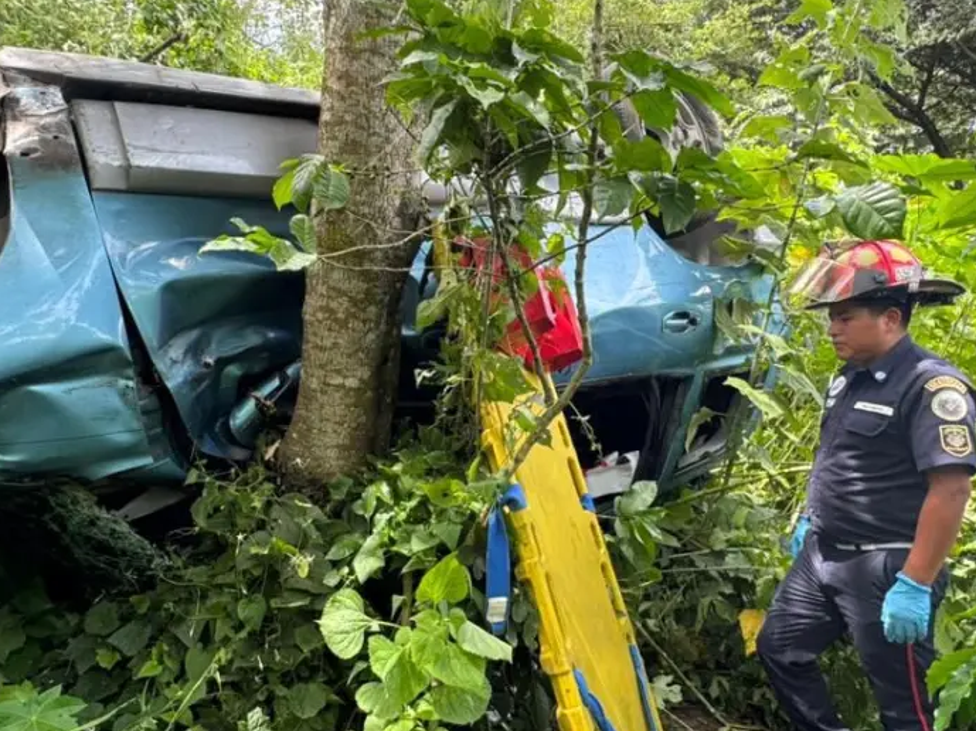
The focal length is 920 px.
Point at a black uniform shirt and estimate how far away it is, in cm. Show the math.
Pixel: (888, 444)
Edges: (830, 541), (939, 357)
Size in the image = sqrt((939 - 830)**2 + (541 - 357)**2) = 214 px
Real size ~ 58.2 cm
Depth = focal length * real size / size in the image = 920 * 58.2 / 214 = 250.2 cm
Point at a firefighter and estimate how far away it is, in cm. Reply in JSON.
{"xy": [874, 551], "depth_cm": 252.1}
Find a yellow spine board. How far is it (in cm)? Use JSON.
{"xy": [588, 650], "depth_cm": 198.8}
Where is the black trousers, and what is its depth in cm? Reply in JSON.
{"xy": [888, 672], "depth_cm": 247.8}
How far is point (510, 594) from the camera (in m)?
1.966
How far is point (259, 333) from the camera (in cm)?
233.3
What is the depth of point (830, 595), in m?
2.625
